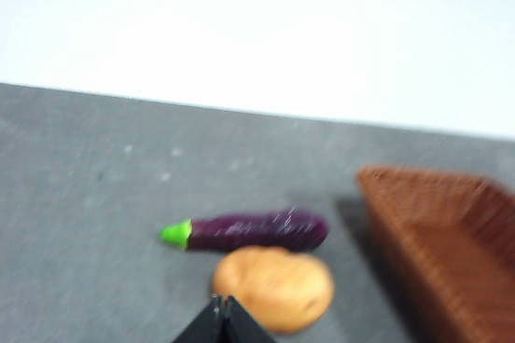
### If the gripper pushed the eggplant sideways away from itself, which way would the eggplant slide, right or left, from the camera's view?
A. left B. right
B.

### Nudging the tan potato sideways with fingers on its right side in the camera's view: toward the gripper or away from the gripper?
A. away from the gripper B. toward the gripper
B.

### Relative to the gripper in the camera image, which side does the tan potato occupy, left or right?
A. left B. right
B.

